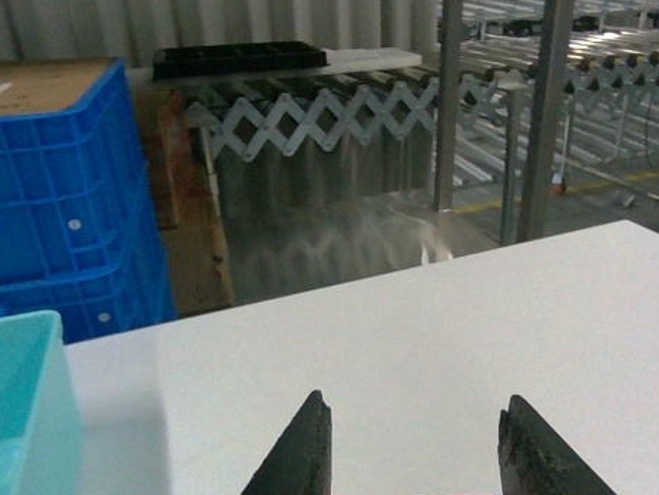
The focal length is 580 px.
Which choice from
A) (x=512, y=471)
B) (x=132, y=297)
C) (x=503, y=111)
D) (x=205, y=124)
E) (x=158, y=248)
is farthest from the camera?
(x=503, y=111)

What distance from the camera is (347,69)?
1.703 m

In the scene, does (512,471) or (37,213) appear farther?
(37,213)

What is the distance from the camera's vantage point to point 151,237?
0.844m

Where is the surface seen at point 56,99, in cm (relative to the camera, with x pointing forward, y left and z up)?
(62.0, 28.2, 15.2)

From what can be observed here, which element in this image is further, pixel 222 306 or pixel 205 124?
pixel 205 124

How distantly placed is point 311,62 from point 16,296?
48.81 inches

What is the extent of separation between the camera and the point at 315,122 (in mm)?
1583

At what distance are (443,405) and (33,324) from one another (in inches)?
12.51

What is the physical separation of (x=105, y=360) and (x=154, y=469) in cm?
16.0

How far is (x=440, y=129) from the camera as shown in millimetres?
1442

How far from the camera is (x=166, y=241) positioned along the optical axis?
41.14 inches

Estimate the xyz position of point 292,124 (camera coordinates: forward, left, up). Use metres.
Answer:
(1.592, 0.097, 0.332)

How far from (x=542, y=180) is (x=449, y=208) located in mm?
431

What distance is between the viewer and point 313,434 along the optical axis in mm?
82

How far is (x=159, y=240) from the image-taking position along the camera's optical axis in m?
0.946

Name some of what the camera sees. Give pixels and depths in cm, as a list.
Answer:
- metal frame post [542, 101]: 104.4 cm

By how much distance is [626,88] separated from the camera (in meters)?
1.957
